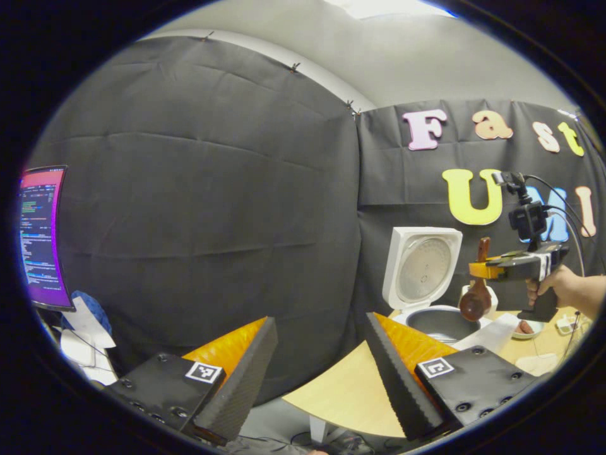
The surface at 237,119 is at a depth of 0.668 m.
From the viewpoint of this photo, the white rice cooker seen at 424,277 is 0.513 m away.
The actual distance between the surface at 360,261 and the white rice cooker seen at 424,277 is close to 0.693 m.
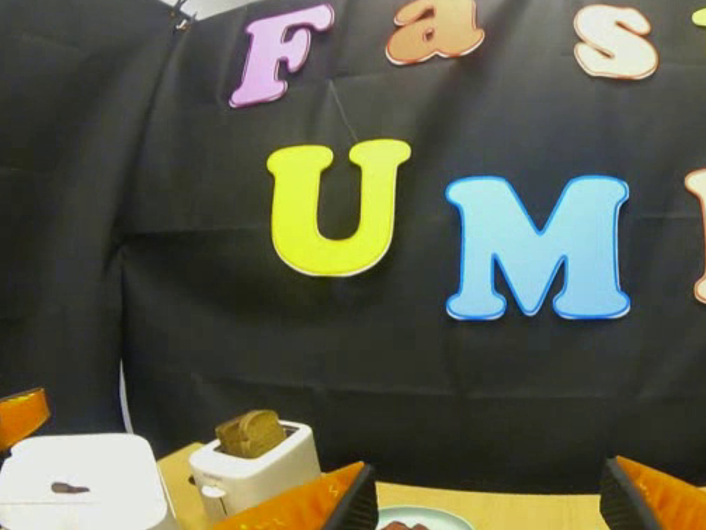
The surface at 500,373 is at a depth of 0.809 m.
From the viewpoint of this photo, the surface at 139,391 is 1.120 m away.
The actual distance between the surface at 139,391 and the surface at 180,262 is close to 0.425 m.
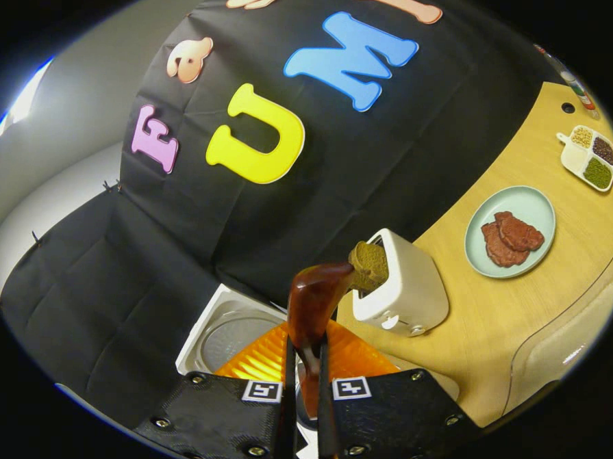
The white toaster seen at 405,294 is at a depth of 0.308 m.
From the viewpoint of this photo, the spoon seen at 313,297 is 0.093 m away.
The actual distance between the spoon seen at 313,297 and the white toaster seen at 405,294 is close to 0.276 m.
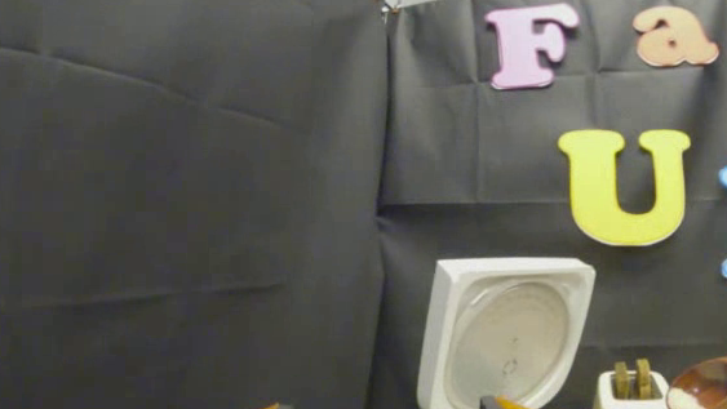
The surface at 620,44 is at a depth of 0.985 m.
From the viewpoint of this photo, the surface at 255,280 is 0.861 m away.
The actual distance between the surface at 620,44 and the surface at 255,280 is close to 1.263 m.
